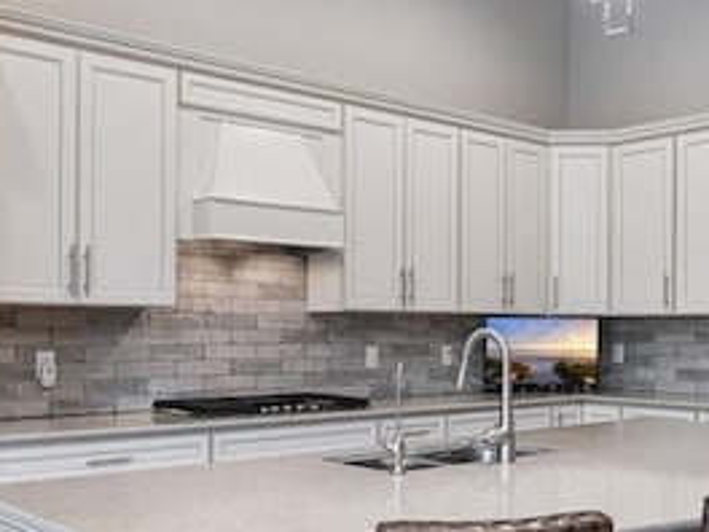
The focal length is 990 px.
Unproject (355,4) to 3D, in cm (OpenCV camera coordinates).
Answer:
(2, -143, 550)

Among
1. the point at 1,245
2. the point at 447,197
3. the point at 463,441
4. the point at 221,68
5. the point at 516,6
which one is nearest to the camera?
the point at 463,441

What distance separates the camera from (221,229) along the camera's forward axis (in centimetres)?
430

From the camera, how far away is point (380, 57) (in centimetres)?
560

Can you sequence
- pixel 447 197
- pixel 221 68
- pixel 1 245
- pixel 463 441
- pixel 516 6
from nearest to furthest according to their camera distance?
pixel 463 441, pixel 1 245, pixel 221 68, pixel 447 197, pixel 516 6

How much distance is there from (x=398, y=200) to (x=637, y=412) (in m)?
1.74

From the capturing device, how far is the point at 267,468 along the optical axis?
2651 mm

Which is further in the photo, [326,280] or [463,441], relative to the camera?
[326,280]

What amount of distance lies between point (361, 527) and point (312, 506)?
0.26 meters

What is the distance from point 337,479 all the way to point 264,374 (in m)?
2.53

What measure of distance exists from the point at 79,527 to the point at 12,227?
7.27 feet

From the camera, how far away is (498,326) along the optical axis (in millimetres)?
5773

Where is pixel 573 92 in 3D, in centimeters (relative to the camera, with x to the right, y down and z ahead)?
(148, -116, 658)

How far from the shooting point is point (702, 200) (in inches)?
205

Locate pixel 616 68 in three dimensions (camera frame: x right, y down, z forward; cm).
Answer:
(170, -127, 629)

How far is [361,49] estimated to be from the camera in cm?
552

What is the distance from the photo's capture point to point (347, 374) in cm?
529

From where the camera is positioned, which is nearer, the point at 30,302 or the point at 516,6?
the point at 30,302

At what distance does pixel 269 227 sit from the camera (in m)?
4.47

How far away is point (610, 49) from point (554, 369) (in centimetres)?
215

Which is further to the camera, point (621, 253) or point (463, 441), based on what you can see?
point (621, 253)

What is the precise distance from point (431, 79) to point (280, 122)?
4.73ft

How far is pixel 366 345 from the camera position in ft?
17.7
